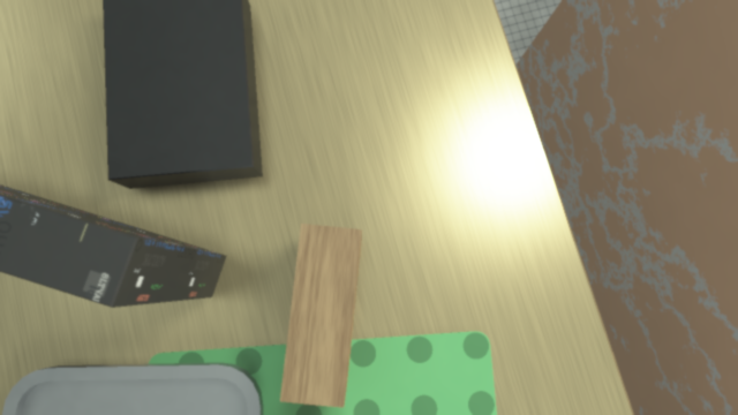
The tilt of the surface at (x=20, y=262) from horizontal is 0°.
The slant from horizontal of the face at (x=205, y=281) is 90°.
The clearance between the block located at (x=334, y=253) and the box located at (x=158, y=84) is 50 mm.
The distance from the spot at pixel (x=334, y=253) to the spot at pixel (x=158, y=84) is 157 mm.
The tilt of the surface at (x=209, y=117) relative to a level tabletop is 0°.
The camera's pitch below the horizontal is 82°.
